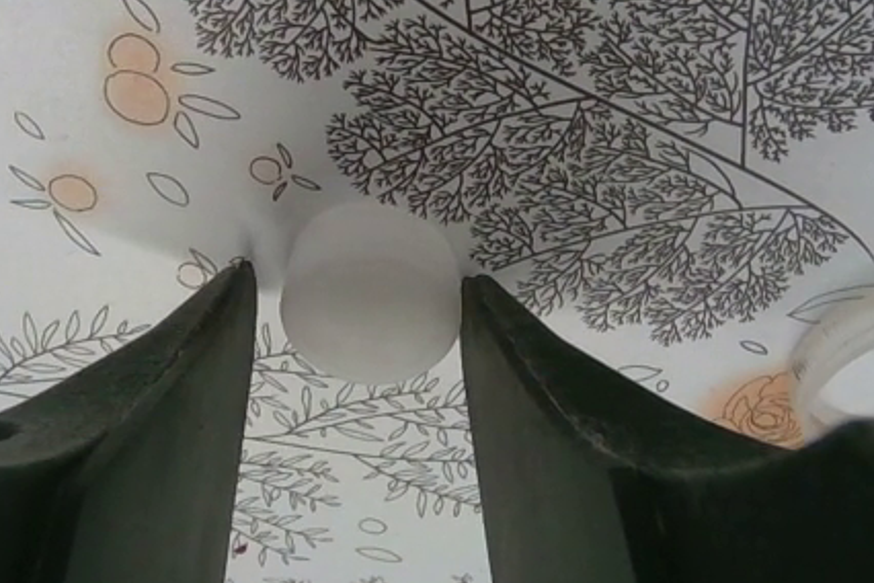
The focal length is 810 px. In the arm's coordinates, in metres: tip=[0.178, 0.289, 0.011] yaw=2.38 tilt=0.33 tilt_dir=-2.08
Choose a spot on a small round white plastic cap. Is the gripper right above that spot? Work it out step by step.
Small round white plastic cap: pixel (372, 284)
Going straight down, the gripper lands at: (355, 287)
Gap right in the image ~ 0.004 m
Gap up in the image ~ 0.005 m
Image right, in the arm's axes = (cos(yaw), sin(yaw)) = (cos(2.38), sin(2.38)) = (-0.724, 0.690)
Image up, in the arm's axes = (-sin(yaw), cos(yaw)) = (-0.690, -0.724)
Move = gap right * image right + gap up * image up = 0.004 * (-0.724, 0.690) + 0.005 * (-0.690, -0.724) = (-0.006, -0.001) m
New position = tip + move = (0.178, 0.289) + (-0.006, -0.001) = (0.172, 0.288) m
Distance to move = sqrt((-0.006)**2 + (-0.001)**2) = 0.006 m
Lined up (within 0.02 m)? 0.006 < 0.02, so yes
